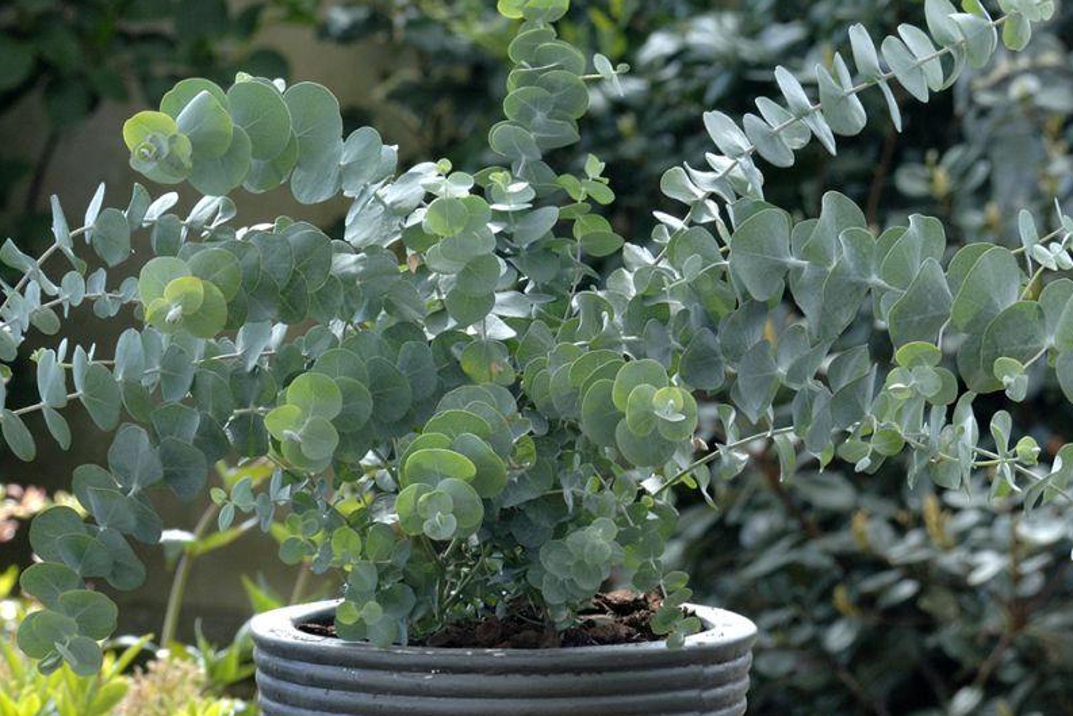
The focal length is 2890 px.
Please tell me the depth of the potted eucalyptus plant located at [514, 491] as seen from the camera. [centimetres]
Around 169.9cm
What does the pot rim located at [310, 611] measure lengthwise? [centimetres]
Around 31.1cm
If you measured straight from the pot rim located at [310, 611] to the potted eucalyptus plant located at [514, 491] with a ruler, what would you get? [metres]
Around 0.219m
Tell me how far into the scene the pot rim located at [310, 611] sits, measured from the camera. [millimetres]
Around 1855mm
